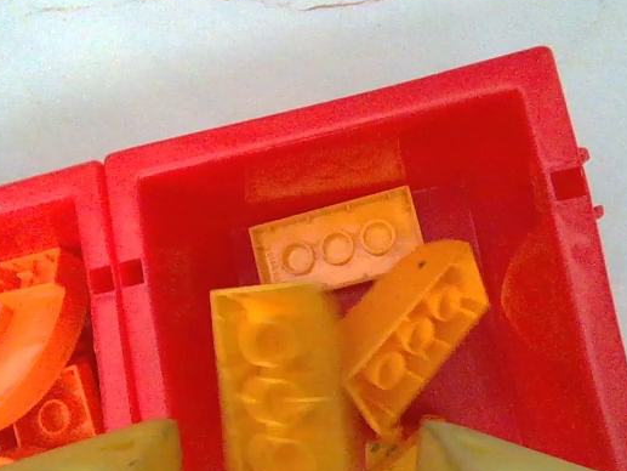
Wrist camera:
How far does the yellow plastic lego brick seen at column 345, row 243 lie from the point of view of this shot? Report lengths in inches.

7.2 in

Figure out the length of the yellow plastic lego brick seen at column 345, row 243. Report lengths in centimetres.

6.4 cm

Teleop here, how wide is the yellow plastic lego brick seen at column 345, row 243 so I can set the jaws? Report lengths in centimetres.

3.1 cm

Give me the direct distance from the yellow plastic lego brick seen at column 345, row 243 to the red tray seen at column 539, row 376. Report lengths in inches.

3.1 in

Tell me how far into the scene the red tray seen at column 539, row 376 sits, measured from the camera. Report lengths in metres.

0.142 m

